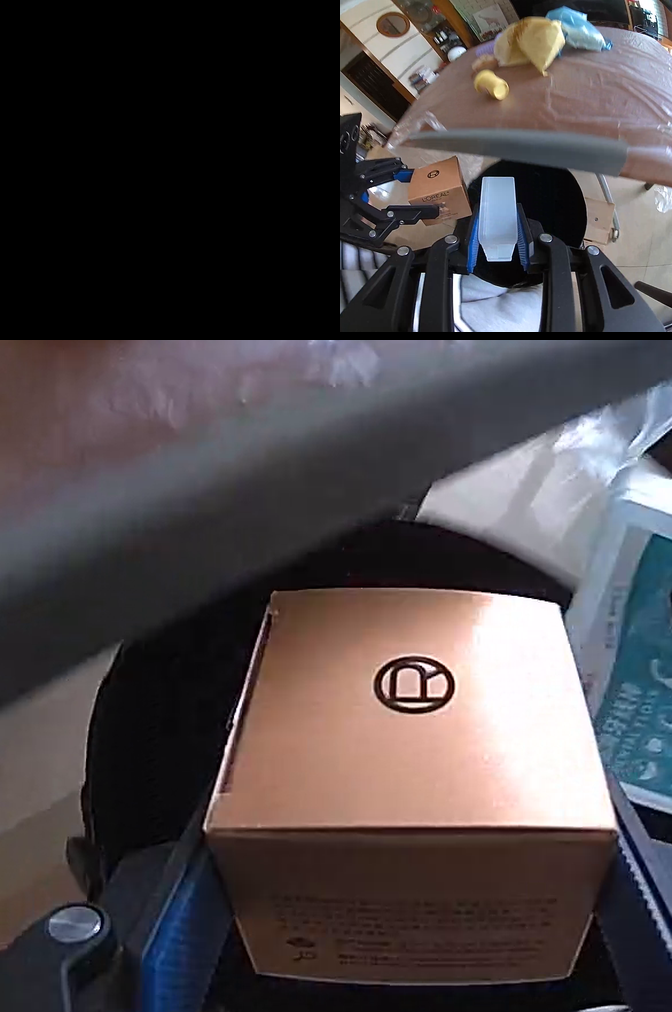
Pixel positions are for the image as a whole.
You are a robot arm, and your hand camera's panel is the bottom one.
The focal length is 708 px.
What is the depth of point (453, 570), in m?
0.29
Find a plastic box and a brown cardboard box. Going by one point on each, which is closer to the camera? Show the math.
Plastic box: pixel (656, 699), depth ≈ 17.7 cm
Brown cardboard box: pixel (417, 721), depth ≈ 10.7 cm
Depths: 10.7 < 17.7
Closer: brown cardboard box
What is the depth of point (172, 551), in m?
0.13
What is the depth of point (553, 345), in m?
0.18
